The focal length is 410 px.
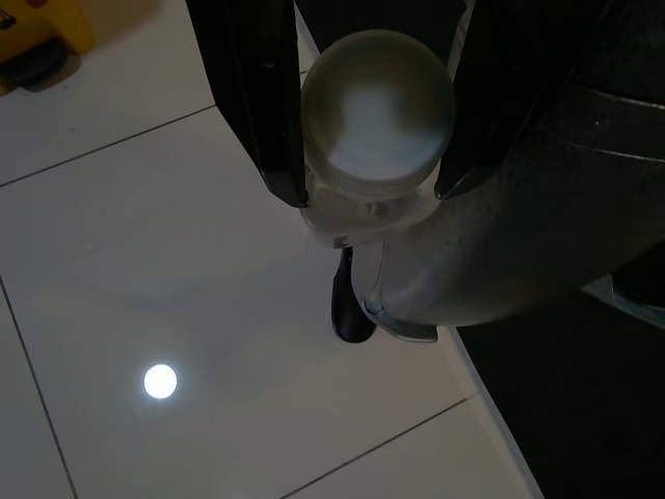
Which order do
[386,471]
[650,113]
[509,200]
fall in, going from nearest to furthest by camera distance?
1. [650,113]
2. [509,200]
3. [386,471]

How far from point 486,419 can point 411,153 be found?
599 mm

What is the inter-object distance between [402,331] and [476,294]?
127 millimetres

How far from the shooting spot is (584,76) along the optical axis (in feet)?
0.226

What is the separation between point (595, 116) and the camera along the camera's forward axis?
0.073 meters

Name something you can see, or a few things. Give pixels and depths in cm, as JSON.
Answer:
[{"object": "pale round-capped bottle", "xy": [376, 104], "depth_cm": 9.0}]

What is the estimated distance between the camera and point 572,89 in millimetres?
71

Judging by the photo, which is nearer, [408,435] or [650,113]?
[650,113]

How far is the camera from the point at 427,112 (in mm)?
91

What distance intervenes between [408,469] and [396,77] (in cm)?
59.5

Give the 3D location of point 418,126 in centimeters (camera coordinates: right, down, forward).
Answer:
(1.9, -2.9, 9.1)

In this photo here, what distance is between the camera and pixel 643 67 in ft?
0.222

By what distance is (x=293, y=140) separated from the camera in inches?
3.31

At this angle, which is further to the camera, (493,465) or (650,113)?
(493,465)

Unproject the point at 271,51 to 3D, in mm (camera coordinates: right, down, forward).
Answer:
(-10, -34, 67)

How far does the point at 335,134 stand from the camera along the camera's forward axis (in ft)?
0.306

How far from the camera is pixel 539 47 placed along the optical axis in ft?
0.216
